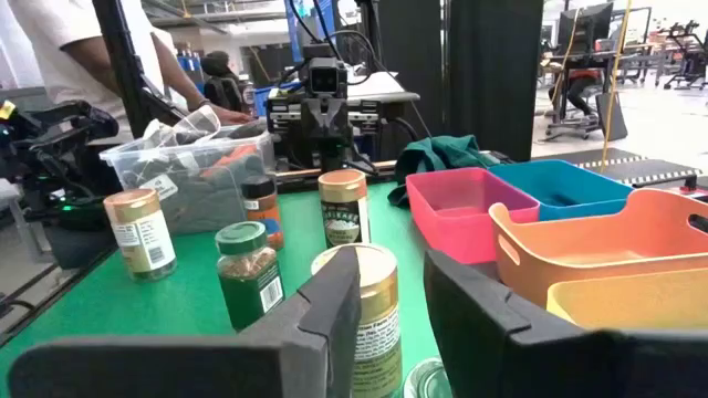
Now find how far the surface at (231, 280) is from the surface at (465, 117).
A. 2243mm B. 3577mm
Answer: A. 2243mm
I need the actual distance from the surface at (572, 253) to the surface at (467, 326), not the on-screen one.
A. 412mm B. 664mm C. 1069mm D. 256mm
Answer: A. 412mm
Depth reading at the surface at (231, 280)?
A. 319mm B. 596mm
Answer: A. 319mm
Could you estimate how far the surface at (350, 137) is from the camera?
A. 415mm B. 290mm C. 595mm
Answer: C. 595mm
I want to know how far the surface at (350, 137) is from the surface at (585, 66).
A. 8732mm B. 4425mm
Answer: B. 4425mm
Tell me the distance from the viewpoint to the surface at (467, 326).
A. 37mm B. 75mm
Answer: B. 75mm
